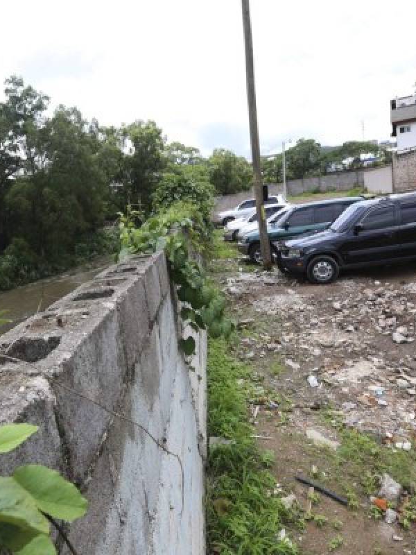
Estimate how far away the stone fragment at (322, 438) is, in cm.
406.2
